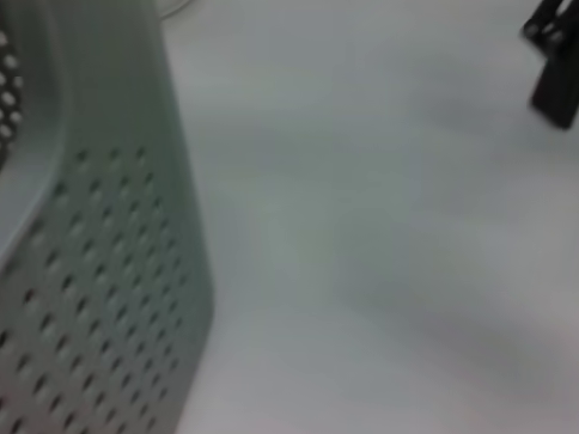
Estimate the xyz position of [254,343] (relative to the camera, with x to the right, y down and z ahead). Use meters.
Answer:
(-0.014, 0.049, 0.282)

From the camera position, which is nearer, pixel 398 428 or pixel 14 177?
pixel 14 177

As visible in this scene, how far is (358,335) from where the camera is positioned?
28.2cm

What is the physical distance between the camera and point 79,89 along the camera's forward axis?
0.481ft

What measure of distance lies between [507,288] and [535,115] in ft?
0.321

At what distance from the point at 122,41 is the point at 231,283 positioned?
6.02 inches

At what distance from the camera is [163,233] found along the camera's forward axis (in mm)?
209

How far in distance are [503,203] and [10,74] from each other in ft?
0.676

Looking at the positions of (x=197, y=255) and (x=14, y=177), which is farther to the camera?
(x=197, y=255)

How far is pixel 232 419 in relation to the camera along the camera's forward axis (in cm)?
26.4

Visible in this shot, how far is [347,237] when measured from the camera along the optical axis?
31.0 cm

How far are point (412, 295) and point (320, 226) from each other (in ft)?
0.165

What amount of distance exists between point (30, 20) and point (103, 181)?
0.169ft

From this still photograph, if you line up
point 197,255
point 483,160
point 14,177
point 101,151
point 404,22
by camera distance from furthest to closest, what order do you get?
1. point 404,22
2. point 483,160
3. point 197,255
4. point 101,151
5. point 14,177

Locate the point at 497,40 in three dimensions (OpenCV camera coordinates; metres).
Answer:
(0.105, -0.090, 0.381)

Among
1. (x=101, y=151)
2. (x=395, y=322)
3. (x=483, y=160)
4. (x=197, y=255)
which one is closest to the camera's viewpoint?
(x=101, y=151)

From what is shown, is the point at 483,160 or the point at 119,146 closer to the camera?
the point at 119,146

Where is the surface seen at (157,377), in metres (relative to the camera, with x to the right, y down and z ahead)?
(-0.041, 0.050, 0.223)

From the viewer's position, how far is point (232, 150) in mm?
346

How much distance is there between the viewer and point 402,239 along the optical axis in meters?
0.308

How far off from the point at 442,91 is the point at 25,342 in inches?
10.36

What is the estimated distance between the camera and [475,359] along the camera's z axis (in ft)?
0.896

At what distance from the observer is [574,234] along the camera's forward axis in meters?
0.304
